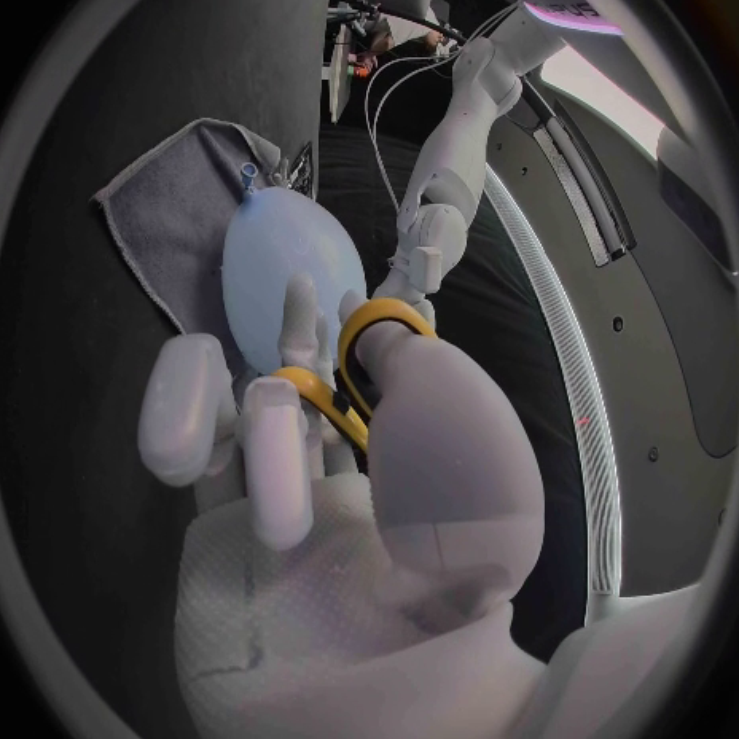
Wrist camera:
Operator: Is distance camera to point (x=225, y=273) smaller than 30 cm?
Robot: Yep
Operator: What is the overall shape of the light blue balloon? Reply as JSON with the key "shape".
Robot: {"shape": "oval"}
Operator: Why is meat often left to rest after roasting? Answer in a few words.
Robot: To keep its juices in
Operator: Which of point (x=265, y=269) and point (x=518, y=244) is at the front, depth-wise?
Robot: Point (x=265, y=269)
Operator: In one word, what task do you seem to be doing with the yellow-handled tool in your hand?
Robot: Cutting
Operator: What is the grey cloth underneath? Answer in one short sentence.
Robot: The grey cloth is under the balloon.
Operator: How far into the scene is point (x=507, y=226), counting from the camera? A rough figure will do.
Robot: Approximately 158 cm
